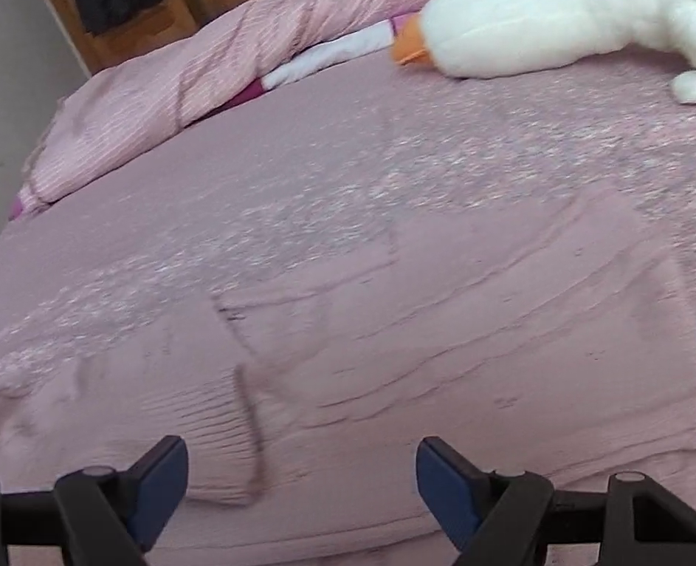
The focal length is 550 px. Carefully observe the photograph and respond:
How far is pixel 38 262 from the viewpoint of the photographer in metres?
0.706

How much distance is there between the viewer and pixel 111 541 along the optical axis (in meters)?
0.065

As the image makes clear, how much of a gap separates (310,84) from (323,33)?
0.171m

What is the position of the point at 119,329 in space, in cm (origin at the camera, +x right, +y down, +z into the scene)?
(-18.7, 3.7, 42.4)

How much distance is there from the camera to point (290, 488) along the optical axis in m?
0.228

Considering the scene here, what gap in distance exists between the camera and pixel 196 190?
25.79 inches

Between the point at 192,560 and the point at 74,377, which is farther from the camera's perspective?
the point at 74,377

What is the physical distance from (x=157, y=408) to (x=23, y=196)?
3.014ft

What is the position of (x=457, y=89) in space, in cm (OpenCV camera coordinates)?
(12.9, -22.2, 59.8)

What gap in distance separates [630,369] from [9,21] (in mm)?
3495

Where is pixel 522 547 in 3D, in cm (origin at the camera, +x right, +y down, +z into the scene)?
(2.5, 3.6, 6.8)

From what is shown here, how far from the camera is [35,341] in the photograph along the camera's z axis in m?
0.469

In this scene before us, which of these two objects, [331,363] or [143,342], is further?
[143,342]

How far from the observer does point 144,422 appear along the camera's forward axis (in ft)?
0.974

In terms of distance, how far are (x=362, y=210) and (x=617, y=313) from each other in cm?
23.8

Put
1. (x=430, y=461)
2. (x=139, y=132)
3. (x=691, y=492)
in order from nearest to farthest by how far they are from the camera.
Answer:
(x=430, y=461) < (x=691, y=492) < (x=139, y=132)

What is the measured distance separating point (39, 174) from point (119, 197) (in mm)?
358

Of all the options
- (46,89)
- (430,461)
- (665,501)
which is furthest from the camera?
(46,89)

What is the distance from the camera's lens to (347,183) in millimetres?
484

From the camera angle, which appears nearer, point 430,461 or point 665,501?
point 665,501

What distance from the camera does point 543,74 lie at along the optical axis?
541 mm

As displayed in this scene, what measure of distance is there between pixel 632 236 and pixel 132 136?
973 mm

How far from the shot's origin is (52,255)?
702 mm
